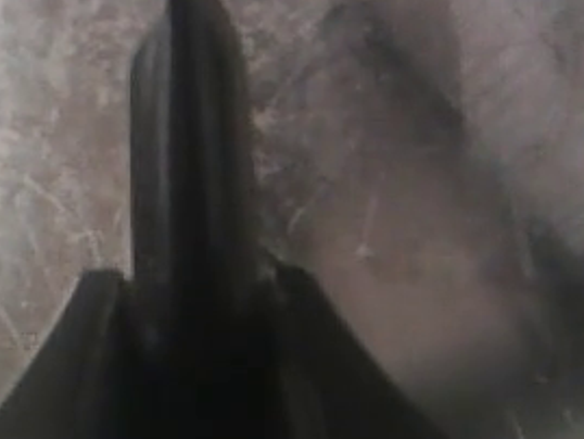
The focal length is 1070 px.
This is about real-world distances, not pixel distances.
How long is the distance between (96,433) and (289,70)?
6.3cm

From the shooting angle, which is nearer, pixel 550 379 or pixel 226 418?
pixel 226 418

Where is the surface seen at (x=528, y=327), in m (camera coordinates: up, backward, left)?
(-0.014, -0.147, -0.031)

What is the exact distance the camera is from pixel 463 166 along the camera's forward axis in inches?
5.53

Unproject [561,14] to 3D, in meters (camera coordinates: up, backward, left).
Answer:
(0.025, -0.133, -0.033)

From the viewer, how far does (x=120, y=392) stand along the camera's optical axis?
0.096 metres

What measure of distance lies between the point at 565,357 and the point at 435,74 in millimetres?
41

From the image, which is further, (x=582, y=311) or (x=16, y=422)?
(x=582, y=311)

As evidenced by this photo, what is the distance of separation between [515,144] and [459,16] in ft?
0.059

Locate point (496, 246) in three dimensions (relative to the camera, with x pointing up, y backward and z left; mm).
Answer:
(-3, -144, -26)

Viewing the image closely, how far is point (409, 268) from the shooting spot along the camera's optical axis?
0.476 feet

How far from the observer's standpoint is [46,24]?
0.136 m

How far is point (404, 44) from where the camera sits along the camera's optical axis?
13.5 centimetres

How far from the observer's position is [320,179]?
0.141 m

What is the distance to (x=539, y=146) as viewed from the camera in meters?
0.139

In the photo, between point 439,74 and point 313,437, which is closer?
point 313,437

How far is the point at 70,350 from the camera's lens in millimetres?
100

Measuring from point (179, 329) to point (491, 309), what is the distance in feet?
0.171

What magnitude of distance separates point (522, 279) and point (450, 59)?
3.1cm

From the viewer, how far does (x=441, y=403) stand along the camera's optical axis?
150 millimetres

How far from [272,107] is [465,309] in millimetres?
37
